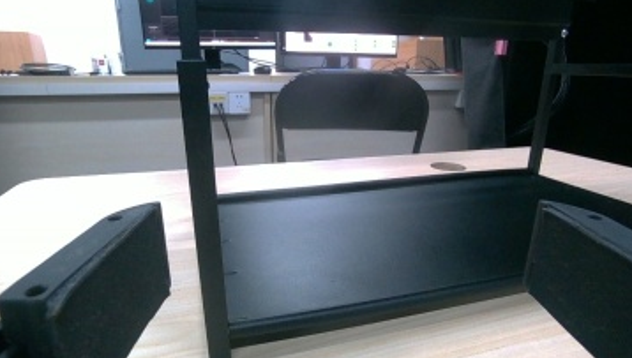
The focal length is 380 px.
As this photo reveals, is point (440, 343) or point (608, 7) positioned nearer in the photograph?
point (440, 343)

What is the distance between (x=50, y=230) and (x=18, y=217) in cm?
6.7

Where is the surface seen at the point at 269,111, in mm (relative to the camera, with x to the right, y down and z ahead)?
(-197, -282, 1628)

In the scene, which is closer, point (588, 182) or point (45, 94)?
point (588, 182)

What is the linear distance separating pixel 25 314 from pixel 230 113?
1.568 m

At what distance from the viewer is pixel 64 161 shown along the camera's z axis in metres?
1.376

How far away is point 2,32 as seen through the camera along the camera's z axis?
120.55 inches

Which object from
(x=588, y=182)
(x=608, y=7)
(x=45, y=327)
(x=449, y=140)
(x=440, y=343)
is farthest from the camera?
(x=449, y=140)

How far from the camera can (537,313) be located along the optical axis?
0.209 meters

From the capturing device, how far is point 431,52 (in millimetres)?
2172

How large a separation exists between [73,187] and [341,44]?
1.716 meters

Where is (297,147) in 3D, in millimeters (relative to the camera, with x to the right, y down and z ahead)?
(-77, -130, 1593)

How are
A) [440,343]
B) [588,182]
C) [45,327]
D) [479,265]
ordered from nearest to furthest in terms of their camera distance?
[45,327], [440,343], [479,265], [588,182]

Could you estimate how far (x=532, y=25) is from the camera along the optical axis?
1.214 ft

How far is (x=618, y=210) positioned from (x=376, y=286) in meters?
0.260

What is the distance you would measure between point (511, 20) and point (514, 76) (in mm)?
1392

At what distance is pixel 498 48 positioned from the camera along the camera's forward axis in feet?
4.878

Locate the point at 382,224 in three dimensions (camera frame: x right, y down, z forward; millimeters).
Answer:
(53, 37, 310)

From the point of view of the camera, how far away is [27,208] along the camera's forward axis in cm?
39.2

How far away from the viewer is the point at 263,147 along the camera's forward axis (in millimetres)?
1654

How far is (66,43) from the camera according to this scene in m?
3.169

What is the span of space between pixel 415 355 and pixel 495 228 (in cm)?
16.5
